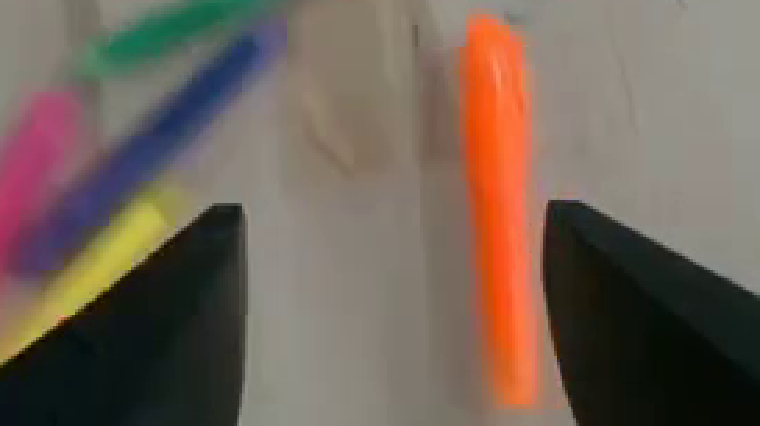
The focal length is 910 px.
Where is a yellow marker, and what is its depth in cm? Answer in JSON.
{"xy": [143, 215], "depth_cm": 21.8}
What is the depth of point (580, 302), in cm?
9.9
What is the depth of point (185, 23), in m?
0.237
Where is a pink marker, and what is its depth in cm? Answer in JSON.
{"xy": [18, 185], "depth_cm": 22.8}
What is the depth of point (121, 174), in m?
0.225
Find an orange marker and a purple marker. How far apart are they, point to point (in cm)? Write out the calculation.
Orange marker: at (494, 59), depth ≈ 21.7 cm
Purple marker: at (173, 126), depth ≈ 22.7 cm
Gap in the image plane ≈ 8.0 cm
Depth gap = 22.7 − 21.7 = 1.0 cm
Straight-line distance = √(gap in the image plane² + depth gap²) = √(8.0² + 1.0²) = 8.1 cm
